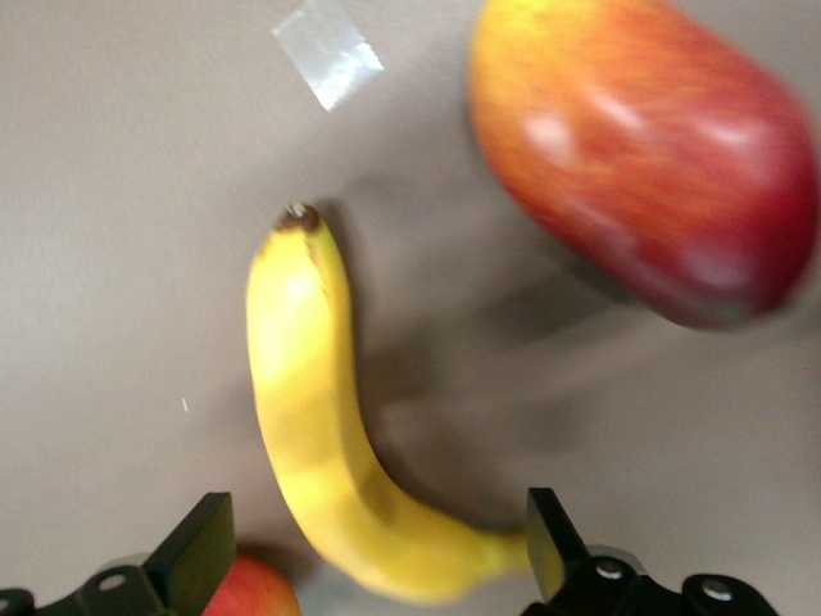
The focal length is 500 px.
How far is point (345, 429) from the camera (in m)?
0.189
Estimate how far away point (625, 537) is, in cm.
22.9
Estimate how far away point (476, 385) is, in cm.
20.6
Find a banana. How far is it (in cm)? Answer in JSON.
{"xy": [320, 424], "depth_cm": 17.9}
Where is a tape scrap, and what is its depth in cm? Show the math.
Pixel: (327, 48)
Endpoints: (296, 69), (357, 29)
Apparent size = √((357 − 296)² + (69 − 29)²) = 73 px
Real size ≈ 2.4 cm
Distance = focal length × real size / apparent size = 500 × 2.4 / 73 = 16.4 cm
